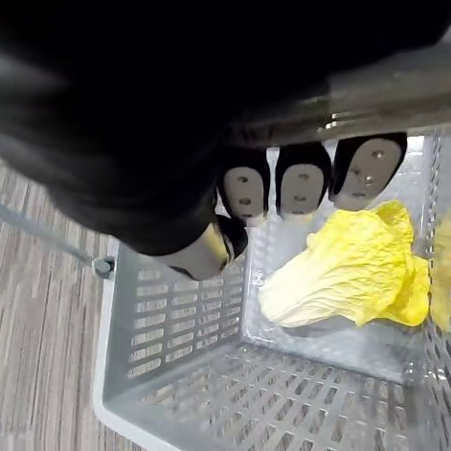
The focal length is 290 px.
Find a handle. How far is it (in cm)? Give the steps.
Position in the image: (409, 83)
Edge pixels: (391, 57), (401, 130)
Apparent size = sqrt((401 - 391)^2 + (130 - 57)^2) = 74 px
Actual size ≈ 1.4 cm
Distance = focal length * actual size / apparent size = 290 * 1.4 / 74 = 5.5 cm
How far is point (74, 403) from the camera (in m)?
0.593
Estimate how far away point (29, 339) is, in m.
0.723
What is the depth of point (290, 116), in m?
0.064
